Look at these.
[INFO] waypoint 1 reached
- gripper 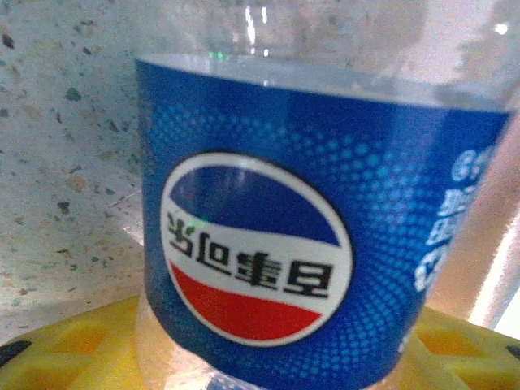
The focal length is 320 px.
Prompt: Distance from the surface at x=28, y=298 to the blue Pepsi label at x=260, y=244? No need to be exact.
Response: 68 mm

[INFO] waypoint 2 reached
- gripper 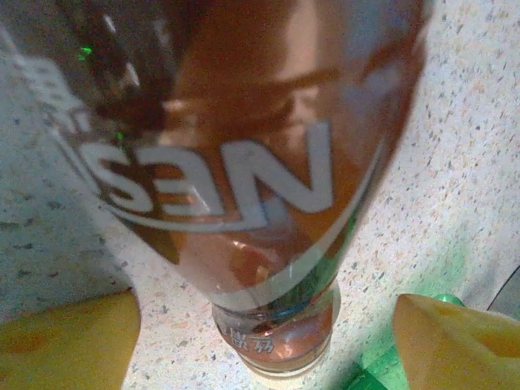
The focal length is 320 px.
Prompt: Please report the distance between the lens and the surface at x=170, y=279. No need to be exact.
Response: 96 mm

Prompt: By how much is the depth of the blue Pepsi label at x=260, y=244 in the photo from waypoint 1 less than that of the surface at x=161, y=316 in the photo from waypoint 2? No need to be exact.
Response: 50 mm

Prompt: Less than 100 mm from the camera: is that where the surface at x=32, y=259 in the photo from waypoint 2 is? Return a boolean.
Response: True

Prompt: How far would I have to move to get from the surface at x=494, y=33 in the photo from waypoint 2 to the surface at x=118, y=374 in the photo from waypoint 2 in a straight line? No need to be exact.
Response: 195 mm

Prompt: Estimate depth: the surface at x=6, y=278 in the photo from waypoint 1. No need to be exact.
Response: 74 mm

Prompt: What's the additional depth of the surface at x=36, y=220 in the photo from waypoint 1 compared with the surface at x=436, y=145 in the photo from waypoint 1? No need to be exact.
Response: 30 mm

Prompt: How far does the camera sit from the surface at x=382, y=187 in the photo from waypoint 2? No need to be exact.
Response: 136 mm

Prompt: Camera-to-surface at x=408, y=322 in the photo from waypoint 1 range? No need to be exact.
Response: 57 mm

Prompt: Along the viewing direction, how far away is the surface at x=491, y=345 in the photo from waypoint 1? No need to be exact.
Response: 62 mm

